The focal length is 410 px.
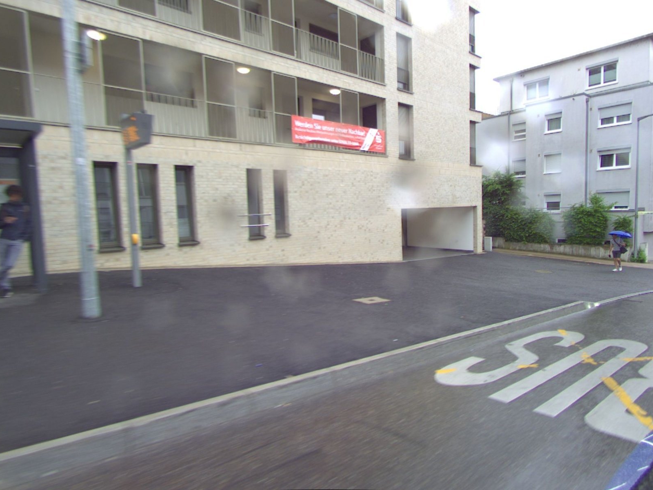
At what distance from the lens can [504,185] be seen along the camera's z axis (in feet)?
95.9

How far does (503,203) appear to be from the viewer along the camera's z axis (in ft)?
96.8

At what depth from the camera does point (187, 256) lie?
1150 cm

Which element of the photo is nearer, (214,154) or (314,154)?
(214,154)

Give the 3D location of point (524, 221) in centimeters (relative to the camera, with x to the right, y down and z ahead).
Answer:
(1373, -153, 2794)

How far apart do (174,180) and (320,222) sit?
5.11 meters

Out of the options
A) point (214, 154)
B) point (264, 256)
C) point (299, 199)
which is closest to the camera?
point (214, 154)

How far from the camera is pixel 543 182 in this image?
2895 centimetres

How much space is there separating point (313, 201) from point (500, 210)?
19495 millimetres

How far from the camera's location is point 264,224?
13151mm

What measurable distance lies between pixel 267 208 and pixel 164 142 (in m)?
3.65

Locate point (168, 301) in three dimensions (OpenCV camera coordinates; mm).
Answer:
(-2668, 921, 6856)

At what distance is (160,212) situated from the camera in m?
11.0

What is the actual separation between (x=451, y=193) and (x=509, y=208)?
10477 millimetres

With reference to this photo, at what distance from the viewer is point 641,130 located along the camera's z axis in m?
25.3

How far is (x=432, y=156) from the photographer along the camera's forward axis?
63.5 feet

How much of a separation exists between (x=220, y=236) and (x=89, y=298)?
5494 millimetres

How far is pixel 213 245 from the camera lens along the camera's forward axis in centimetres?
1203

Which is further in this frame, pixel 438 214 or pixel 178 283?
pixel 438 214

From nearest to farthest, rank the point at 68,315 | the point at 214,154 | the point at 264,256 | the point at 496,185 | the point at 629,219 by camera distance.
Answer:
the point at 68,315 < the point at 214,154 < the point at 264,256 < the point at 629,219 < the point at 496,185

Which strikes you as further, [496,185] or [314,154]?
[496,185]

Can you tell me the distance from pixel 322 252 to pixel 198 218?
192 inches

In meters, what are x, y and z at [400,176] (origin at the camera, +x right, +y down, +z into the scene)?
(3.27, -2.90, 17.84)
